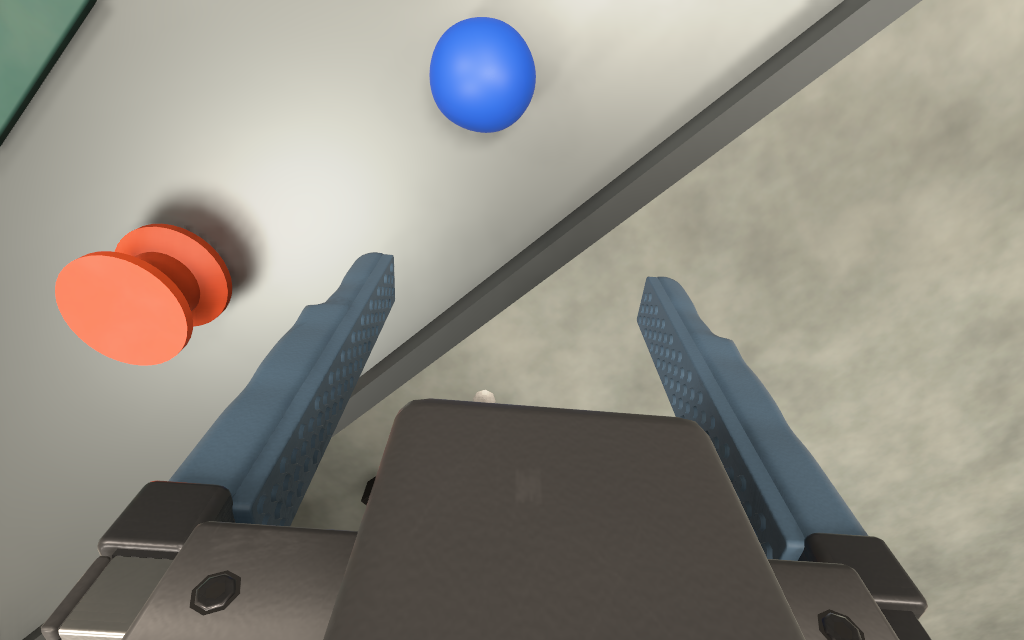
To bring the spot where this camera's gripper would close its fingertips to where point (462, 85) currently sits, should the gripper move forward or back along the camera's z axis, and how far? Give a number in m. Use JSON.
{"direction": "forward", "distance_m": 0.061}

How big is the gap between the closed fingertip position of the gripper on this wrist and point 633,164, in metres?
0.162

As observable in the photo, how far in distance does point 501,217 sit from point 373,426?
133.6cm

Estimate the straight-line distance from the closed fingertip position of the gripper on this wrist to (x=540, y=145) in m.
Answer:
0.150

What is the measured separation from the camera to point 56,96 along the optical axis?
0.919 feet

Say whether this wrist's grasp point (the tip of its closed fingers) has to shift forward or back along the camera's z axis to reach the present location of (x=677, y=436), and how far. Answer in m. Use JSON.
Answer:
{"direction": "back", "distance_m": 0.120}

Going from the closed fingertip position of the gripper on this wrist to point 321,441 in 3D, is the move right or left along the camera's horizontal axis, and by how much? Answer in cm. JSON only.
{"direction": "left", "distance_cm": 4.2}

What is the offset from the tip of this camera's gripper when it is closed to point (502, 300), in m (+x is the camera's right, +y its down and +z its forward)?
(-0.008, -0.001, 0.141)

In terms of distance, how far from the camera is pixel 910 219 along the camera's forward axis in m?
1.194

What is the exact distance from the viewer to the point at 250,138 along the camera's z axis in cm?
29.0

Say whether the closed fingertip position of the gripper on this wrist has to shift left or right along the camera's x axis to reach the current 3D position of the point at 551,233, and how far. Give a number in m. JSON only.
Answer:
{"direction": "right", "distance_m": 0.021}

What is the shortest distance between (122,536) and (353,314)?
6.9cm

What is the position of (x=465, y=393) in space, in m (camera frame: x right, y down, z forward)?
(-0.133, 0.210, 1.460)

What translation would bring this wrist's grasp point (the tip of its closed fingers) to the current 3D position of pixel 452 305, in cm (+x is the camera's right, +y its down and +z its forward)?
(-4.2, 0.1, 17.0)

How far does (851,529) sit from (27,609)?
2.432 ft

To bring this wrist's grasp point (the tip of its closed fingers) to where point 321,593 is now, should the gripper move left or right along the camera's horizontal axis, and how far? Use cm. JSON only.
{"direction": "left", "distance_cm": 2.3}

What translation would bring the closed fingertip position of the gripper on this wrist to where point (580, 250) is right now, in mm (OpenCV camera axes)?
(37, -29, 124)

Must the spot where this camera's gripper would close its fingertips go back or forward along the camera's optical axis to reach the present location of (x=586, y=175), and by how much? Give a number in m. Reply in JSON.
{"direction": "forward", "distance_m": 0.128}

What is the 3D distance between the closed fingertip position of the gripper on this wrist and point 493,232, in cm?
15.3

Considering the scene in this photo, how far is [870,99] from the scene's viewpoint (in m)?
1.070
